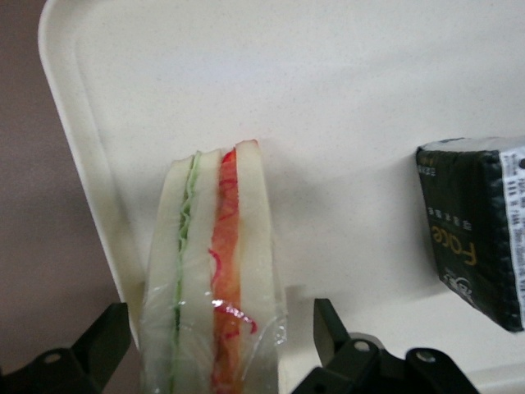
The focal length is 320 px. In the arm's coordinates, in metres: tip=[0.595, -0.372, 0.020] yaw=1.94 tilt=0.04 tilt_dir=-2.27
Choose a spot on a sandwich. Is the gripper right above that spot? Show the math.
Sandwich: at (216, 278)
Where the gripper would land: (243, 290)
Gap right in the picture ≈ -0.004 m
Gap up in the picture ≈ 0.033 m
Picture right, in the arm's axes = (cos(yaw), sin(yaw)) = (cos(1.94), sin(1.94)) = (-0.361, 0.933)
Picture up, in the arm's axes = (-sin(yaw), cos(yaw)) = (-0.933, -0.361)
Move = gap right · picture right + gap up · picture up = -0.004 · (-0.361, 0.933) + 0.033 · (-0.933, -0.361) = (-0.029, -0.016) m
New position = tip + move = (0.595, -0.372) + (-0.029, -0.016) = (0.566, -0.388) m
Length of the move = √((-0.029)² + (-0.016)²) = 0.033 m
Lined up (within 0.02 m)? 0.033 ≥ 0.02, so no
